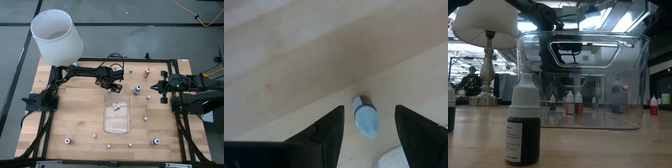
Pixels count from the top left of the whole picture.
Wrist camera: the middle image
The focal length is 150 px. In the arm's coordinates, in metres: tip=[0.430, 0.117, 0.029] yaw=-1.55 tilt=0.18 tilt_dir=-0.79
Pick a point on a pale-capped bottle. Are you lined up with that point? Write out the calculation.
Pale-capped bottle: pixel (365, 117)
Going straight down, the gripper lands at: (356, 96)
Offset right in the image ≈ 0.004 m
Offset up in the image ≈ -0.013 m
Image right, in the arm's axes = (cos(yaw), sin(yaw)) = (cos(-1.55), sin(-1.55)) = (0.021, -1.000)
Image up, in the arm's axes = (-sin(yaw), cos(yaw)) = (1.000, 0.021)
Move = offset right × image right + offset up × image up = 0.004 × (0.021, -1.000) + (-0.013) × (1.000, 0.021) = (-0.013, -0.004) m
Goal = tip + move = (0.430, 0.117) + (-0.013, -0.004) = (0.417, 0.113) m
Length of the move = √((-0.013)² + (-0.004)²) = 0.014 m
Lined up (within 0.02 m)? 0.014 < 0.02, so yes
